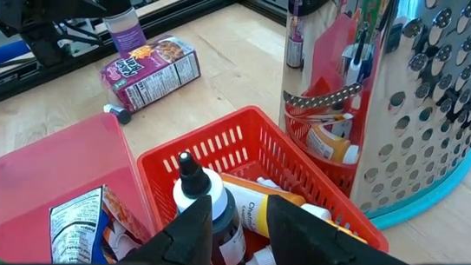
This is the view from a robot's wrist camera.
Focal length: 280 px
TCP to the red slotted basket at 280,174 along tool axis (m):
0.112
the red slotted basket at 280,174 left/right of gripper:
right
